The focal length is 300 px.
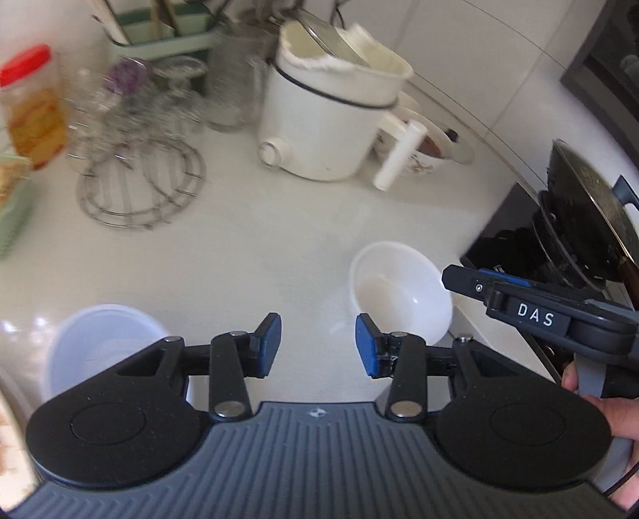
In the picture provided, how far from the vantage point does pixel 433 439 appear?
50 millimetres

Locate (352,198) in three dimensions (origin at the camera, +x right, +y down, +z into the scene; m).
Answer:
(0.046, -0.072, 0.405)

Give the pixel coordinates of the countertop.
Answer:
(255, 240)

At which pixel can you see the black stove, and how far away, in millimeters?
(514, 240), 478 millimeters

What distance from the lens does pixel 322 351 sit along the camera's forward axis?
0.893 feet

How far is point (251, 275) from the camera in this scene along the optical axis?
0.295 m

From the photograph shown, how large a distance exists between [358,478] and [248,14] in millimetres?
580

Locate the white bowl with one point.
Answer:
(399, 295)

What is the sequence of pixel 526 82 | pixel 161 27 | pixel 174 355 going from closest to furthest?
pixel 174 355 < pixel 161 27 < pixel 526 82

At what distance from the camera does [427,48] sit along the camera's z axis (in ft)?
2.353

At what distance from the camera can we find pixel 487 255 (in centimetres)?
41.9

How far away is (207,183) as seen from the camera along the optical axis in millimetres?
346

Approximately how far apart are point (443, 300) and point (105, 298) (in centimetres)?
34.0

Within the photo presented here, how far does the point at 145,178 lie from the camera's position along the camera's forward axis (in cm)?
31.8

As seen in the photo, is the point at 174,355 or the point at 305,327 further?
the point at 305,327

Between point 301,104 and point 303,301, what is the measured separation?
0.214m

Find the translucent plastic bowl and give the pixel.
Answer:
(106,343)

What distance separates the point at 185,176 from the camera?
33.8 cm

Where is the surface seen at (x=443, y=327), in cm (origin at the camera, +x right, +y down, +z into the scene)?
(12.2, 7.6, 27.1)

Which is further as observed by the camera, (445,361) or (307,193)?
(307,193)

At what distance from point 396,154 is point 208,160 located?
244 mm
